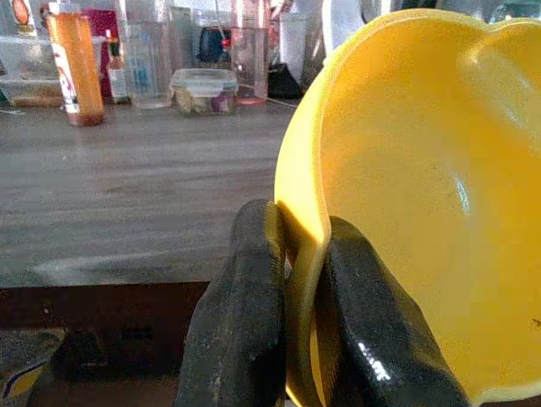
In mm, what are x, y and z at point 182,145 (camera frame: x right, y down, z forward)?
(-116, -77, 478)

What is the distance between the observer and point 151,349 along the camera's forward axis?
931 mm

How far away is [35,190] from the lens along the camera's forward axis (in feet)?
1.143

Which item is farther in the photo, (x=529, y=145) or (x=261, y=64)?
(x=261, y=64)

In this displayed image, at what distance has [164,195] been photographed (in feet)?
1.143

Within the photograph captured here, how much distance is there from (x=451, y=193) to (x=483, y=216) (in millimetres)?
17

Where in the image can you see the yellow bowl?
(430, 191)

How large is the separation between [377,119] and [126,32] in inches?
23.72

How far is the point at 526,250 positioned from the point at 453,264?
0.094ft

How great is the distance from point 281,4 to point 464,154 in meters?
0.743

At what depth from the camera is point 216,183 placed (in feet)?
1.228

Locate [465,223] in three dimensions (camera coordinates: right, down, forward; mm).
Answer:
(84, 8, 156)

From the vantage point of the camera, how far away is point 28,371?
0.772 metres

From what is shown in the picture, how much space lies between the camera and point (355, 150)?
0.145 meters

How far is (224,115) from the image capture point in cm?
63.1

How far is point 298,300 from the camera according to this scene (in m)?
0.073

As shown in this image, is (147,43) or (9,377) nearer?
(147,43)

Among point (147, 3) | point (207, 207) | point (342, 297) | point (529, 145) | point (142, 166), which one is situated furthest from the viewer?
point (147, 3)
